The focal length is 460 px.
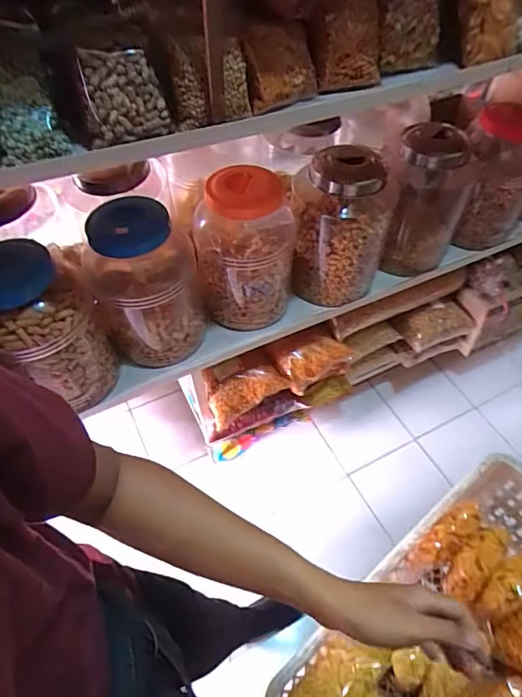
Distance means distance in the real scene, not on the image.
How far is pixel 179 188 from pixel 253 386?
56.3 centimetres

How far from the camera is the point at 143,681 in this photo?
1.422 ft

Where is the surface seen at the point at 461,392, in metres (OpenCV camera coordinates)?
(0.793, 0.173, 1.806)

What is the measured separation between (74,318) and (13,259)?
0.149 meters

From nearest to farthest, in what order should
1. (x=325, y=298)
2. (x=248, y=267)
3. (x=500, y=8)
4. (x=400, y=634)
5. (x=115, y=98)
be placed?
(x=400, y=634), (x=115, y=98), (x=500, y=8), (x=248, y=267), (x=325, y=298)

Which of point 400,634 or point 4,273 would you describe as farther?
point 4,273

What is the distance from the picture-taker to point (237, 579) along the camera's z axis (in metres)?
0.441

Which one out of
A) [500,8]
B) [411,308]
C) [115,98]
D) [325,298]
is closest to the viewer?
[115,98]

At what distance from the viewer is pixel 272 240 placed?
1.198 m

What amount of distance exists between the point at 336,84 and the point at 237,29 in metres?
0.216

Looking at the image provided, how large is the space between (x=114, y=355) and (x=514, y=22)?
102.8cm

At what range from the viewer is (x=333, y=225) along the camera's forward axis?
42.80 inches

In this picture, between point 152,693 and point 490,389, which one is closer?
point 152,693

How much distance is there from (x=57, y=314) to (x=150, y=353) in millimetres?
272

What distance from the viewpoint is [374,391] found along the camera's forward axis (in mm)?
1806

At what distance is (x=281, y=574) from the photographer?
1.414 ft

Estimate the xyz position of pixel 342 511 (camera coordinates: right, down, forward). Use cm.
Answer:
(28.3, 56.3, 158.3)

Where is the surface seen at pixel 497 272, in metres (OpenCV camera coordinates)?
(0.779, -0.249, 1.503)

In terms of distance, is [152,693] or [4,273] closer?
[152,693]

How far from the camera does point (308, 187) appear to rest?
1.075 m

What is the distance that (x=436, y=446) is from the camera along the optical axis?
1.708m

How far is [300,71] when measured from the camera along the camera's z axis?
0.748 m

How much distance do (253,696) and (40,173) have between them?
1.351 metres
